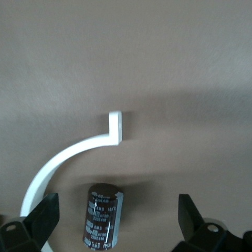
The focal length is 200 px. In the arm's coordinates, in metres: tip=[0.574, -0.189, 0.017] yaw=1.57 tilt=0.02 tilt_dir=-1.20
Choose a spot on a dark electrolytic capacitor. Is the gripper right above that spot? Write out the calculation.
Dark electrolytic capacitor: at (103, 215)
Going straight down, the gripper lands at: (118, 205)
Gap right in the picture: about -0.013 m
Gap up in the picture: about -0.007 m
Picture right, in the arm's axes = (cos(yaw), sin(yaw)) = (cos(1.57), sin(1.57)) = (0.001, 1.000)
Picture up, in the arm's axes = (-sin(yaw), cos(yaw)) = (-1.000, 0.001)
Move = gap right * picture right + gap up * picture up = -0.013 * (0.001, 1.000) + (-0.007) * (-1.000, 0.001) = (0.007, -0.013) m
Goal = tip + move = (0.574, -0.189) + (0.007, -0.013) = (0.581, -0.202) m
Distance to move = sqrt(0.007^2 + (-0.013)^2) = 0.015 m
Lined up (within 0.02 m)? 0.015 < 0.02, so yes
